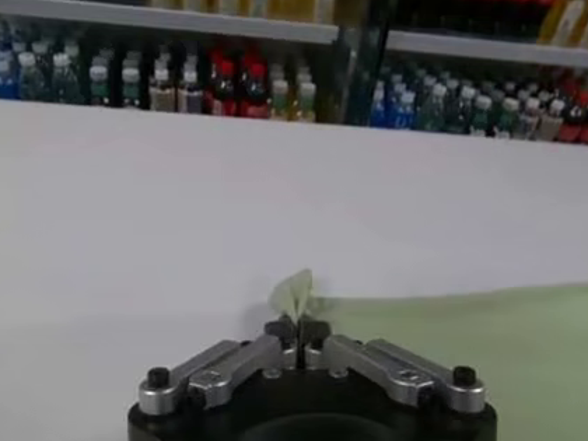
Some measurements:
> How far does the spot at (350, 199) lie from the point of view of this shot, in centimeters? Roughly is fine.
35 cm
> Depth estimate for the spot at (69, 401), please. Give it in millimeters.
190 mm
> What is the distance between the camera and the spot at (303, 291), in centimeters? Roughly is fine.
26 cm
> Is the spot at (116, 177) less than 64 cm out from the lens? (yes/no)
yes
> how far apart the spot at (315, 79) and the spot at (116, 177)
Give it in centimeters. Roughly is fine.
100 cm
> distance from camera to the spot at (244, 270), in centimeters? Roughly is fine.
27 cm
